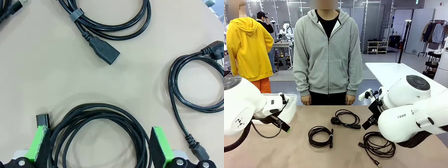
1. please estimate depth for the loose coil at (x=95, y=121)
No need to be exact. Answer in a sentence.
It's about 10 inches away.
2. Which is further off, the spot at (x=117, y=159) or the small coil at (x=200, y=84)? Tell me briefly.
Probably the small coil at (x=200, y=84).
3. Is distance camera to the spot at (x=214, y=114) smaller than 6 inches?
no
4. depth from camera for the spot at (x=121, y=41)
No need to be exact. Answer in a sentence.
The camera is 11 inches from the spot at (x=121, y=41).
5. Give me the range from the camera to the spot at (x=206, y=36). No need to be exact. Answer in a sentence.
The spot at (x=206, y=36) sits about 13 inches away.
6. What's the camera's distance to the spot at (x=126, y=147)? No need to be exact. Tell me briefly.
Roughly 10 inches.
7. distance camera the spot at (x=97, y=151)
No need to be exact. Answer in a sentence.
It's roughly 10 inches from the lens.
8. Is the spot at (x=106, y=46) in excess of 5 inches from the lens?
yes
